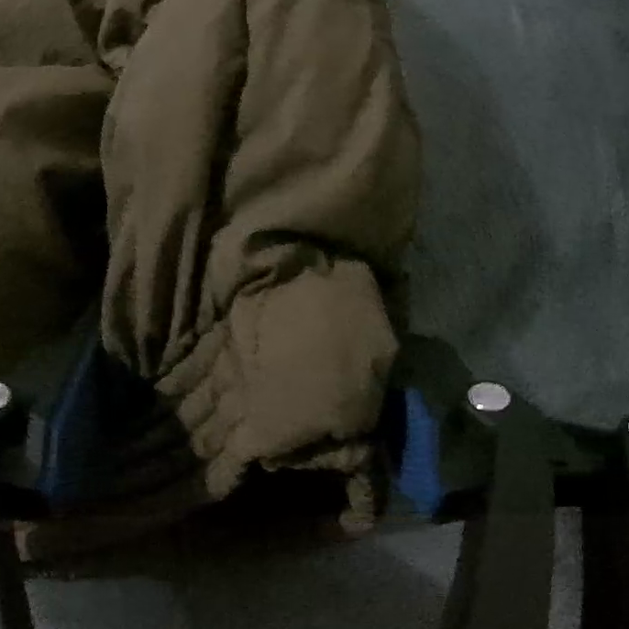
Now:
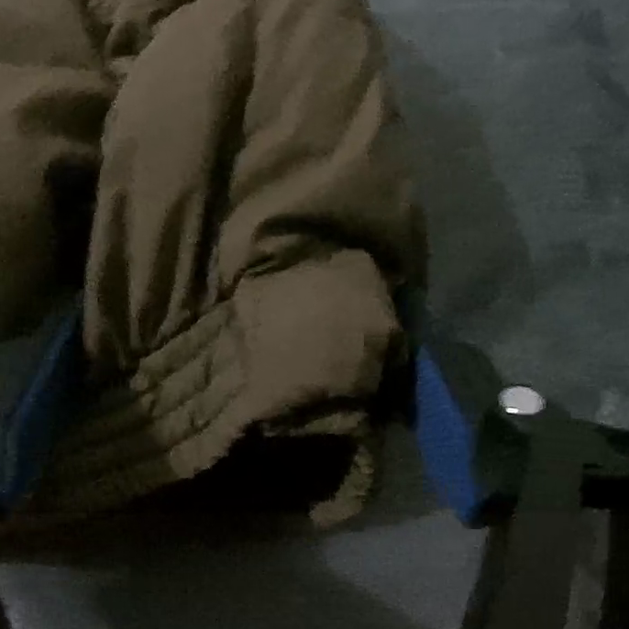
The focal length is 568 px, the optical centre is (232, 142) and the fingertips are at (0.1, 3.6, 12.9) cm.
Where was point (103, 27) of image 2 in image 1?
[94, 13]
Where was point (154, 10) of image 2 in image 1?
out of view
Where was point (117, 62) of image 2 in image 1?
[113, 54]
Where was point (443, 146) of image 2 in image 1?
[464, 121]
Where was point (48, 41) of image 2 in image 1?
[38, 36]
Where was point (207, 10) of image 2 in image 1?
out of view
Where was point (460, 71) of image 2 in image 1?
[478, 38]
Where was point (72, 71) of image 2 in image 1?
[66, 68]
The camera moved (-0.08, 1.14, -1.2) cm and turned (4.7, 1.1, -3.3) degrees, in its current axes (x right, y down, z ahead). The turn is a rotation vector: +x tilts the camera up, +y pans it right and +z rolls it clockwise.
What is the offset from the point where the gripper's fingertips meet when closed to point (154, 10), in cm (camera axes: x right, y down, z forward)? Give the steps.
In image 1: out of view, so can't triangulate
Depth by eye ≈ 16.7 cm
Right of the camera ≈ -2.4 cm
Down from the camera ≈ -4.0 cm
Offset = (right, down, depth) − fingertips = (-2.4, -4.0, 16.7) − (0.1, 3.6, 12.9) = (-2.5, -7.6, 3.8) cm
Is that point where the fingertips would close? no
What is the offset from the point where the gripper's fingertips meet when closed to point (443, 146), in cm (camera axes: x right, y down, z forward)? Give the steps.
In image 1: (464, 121)
Lens distortion: large, but it mostly cancels out here
Without the rotation = (464, 121) rotated by (-4.7, -1.1, 3.3) degrees = (451, 181)
Parallax in y = 181 − 146 = 35 px
Pixels from centre = 181 − 142 = 39 px
Depth = (focal length × move down − pixels from centre × move ahead) / parallax = (568 × 1.14 − 39 × (-1.2)) / 35 = (647.52 − (-46.8)) / 35 = 694.32 / 35 = 19.8 cm
Right of the camera ≈ 7.7 cm
Down from the camera ≈ 0.1 cm
Offset = (right, down, depth) − fingertips = (7.7, 0.1, 19.8) − (0.1, 3.6, 12.9) = (7.6, -3.5, 6.9) cm
Is that point where the fingertips would close? no
